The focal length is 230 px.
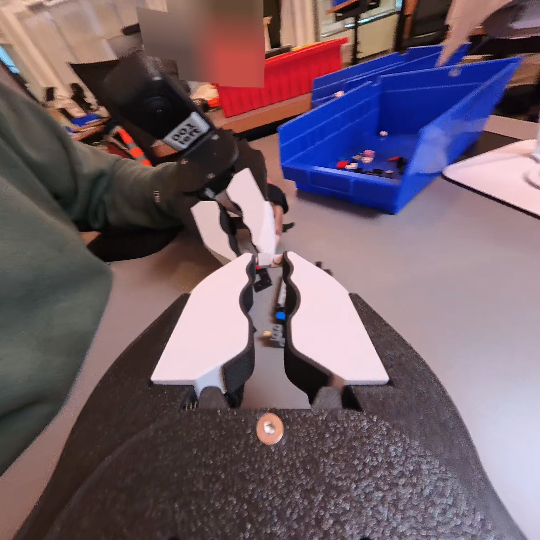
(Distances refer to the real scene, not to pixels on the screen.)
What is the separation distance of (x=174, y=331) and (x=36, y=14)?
22.756 feet

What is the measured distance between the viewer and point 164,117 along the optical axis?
7.15 inches

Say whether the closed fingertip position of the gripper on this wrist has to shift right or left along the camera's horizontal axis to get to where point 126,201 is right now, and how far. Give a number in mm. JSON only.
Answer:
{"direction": "left", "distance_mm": 233}

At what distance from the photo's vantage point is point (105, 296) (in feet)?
1.028

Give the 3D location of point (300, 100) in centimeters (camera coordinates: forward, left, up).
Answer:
(66.3, -9.0, 49.5)

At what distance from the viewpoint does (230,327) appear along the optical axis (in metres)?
0.079

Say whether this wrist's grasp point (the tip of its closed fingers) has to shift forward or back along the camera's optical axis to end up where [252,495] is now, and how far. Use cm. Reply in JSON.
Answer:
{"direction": "back", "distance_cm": 10.4}

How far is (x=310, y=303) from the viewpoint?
0.090 m

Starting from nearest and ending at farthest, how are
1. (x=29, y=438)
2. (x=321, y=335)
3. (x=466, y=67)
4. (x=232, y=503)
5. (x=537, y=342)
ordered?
(x=232, y=503)
(x=321, y=335)
(x=537, y=342)
(x=29, y=438)
(x=466, y=67)

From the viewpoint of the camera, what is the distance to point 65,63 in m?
4.192

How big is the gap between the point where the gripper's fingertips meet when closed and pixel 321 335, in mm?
76

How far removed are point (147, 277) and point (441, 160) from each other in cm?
44.0

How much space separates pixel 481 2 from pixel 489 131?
0.237 metres

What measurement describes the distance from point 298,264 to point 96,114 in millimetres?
4876

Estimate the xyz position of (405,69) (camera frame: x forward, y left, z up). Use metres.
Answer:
(0.488, -0.293, 0.432)

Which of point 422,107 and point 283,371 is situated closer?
point 283,371

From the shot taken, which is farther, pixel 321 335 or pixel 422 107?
pixel 422 107

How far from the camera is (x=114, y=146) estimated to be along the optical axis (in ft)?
11.606

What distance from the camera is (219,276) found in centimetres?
10.6

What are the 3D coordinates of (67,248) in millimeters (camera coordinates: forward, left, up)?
(279, 250, 27)

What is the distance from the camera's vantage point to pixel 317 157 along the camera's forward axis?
1.385 feet

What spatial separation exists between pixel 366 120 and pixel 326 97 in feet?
0.939

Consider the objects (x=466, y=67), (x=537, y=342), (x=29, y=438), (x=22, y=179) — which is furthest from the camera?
(x=466, y=67)

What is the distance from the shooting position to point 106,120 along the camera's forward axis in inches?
130.93

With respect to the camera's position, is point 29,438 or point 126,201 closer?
point 29,438

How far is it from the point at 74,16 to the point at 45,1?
0.423m

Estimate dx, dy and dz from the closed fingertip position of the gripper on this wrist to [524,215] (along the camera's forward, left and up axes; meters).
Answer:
(0.104, -0.279, 0.052)
